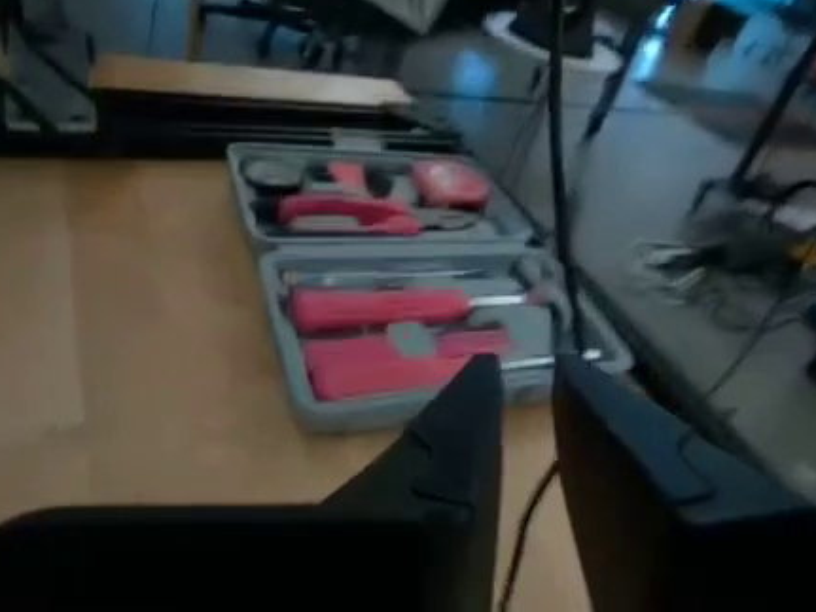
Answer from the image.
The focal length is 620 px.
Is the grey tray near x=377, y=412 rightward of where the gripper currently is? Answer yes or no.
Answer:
No.
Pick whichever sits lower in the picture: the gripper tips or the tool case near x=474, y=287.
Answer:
The gripper tips.
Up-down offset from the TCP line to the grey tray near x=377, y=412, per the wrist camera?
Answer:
Down by 109 millimetres.
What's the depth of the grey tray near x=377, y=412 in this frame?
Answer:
292 millimetres.
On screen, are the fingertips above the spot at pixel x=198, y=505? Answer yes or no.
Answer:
Yes.
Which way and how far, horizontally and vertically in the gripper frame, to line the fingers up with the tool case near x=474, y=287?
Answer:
Left by 8 millimetres, down by 91 millimetres.
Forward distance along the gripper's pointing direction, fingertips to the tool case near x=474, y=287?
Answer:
271 millimetres.
